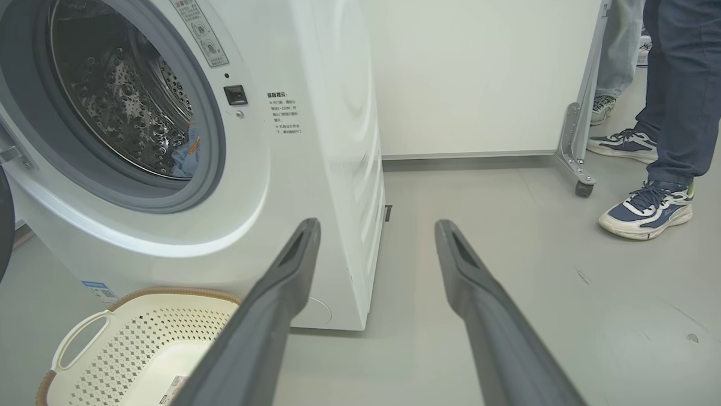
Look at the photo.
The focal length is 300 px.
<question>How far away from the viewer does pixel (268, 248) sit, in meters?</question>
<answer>0.413 meters</answer>
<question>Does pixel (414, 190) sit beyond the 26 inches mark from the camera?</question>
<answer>Yes</answer>
